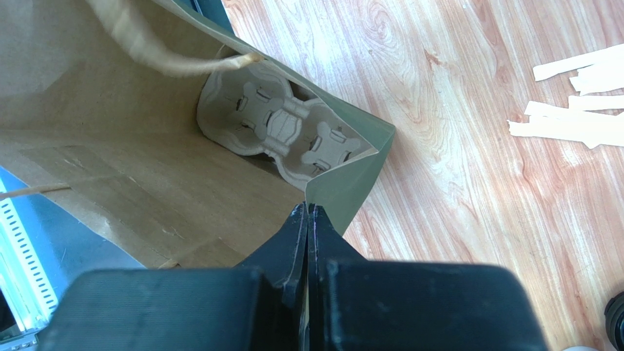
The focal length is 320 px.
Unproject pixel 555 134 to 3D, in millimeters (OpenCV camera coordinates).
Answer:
(257, -41, 323)

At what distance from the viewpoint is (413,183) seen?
372 mm

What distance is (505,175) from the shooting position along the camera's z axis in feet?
1.13

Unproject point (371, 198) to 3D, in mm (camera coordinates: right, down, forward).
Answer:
(78, 30, 388)

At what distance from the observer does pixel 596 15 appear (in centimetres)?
30.2

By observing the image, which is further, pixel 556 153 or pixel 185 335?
pixel 556 153

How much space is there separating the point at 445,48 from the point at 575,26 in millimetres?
119

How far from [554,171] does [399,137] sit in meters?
0.16

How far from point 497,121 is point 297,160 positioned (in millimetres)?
229

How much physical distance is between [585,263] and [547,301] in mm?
58

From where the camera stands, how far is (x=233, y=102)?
1.312 feet

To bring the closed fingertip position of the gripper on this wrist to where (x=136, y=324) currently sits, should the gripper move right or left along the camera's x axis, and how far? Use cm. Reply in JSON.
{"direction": "left", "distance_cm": 1.6}

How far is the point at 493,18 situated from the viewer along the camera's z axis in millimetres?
324

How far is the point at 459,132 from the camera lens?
1.147 feet

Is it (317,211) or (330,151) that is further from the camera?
(330,151)

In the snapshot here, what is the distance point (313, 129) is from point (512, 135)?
0.721 feet

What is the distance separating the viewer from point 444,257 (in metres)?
0.38

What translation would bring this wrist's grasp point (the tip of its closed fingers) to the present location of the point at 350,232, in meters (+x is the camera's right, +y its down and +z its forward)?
(0.055, 0.057, 0.252)

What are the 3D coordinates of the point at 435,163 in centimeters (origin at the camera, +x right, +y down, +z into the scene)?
(14.7, -1.2, 36.2)

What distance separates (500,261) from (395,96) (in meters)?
0.23

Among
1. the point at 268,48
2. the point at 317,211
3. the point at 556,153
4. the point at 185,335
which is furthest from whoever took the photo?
the point at 268,48

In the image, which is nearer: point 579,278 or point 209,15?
point 579,278

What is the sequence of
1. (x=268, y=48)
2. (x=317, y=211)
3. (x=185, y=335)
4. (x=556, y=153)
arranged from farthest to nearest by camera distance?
1. (x=268, y=48)
2. (x=556, y=153)
3. (x=317, y=211)
4. (x=185, y=335)

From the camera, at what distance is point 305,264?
86 mm

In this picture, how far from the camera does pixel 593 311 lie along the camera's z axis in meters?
0.34

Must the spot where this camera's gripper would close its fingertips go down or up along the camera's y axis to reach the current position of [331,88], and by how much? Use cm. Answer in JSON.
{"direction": "up", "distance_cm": 12.0}

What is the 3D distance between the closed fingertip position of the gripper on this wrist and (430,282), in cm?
11.8
